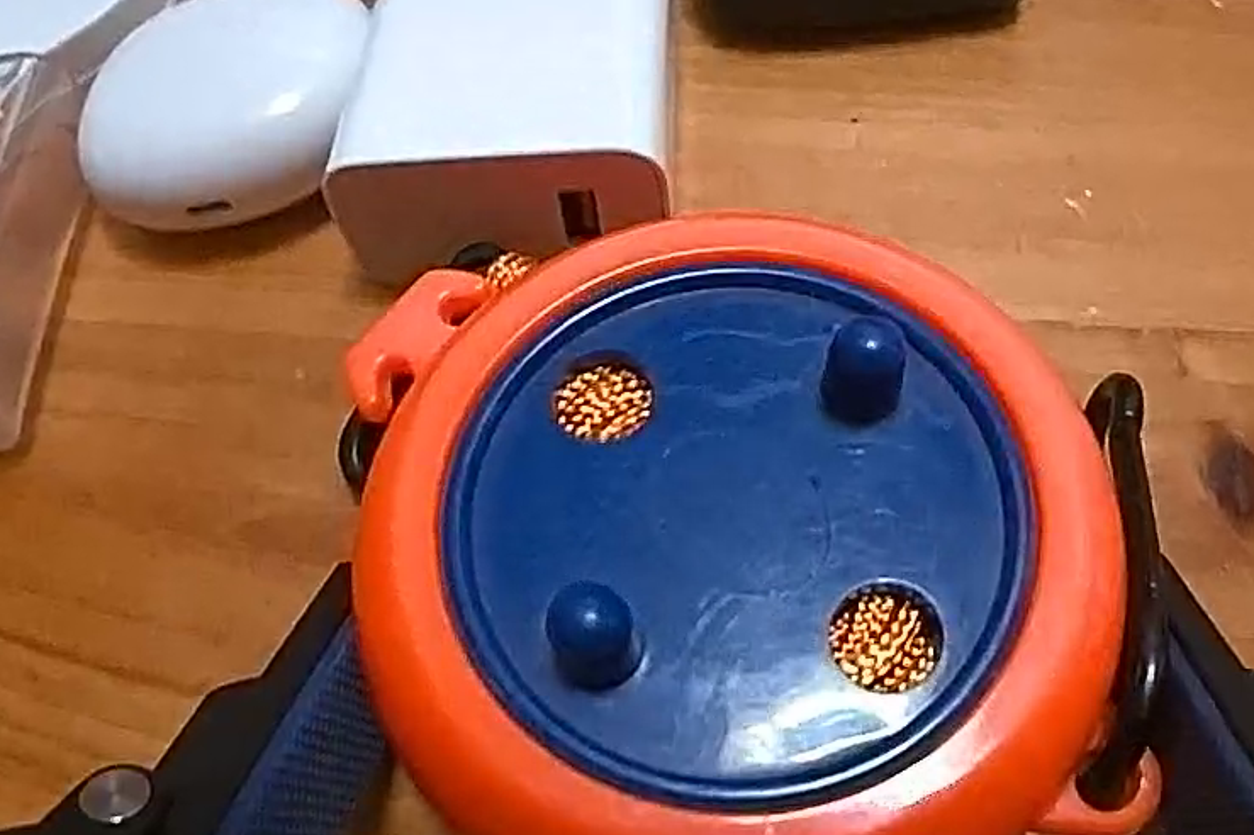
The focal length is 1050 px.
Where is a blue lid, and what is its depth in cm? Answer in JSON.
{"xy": [659, 591], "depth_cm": 8.5}
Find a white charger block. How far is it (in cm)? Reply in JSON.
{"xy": [508, 109], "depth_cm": 12.7}
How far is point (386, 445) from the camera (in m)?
0.095
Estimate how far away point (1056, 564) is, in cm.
8.6
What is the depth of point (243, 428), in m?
0.130
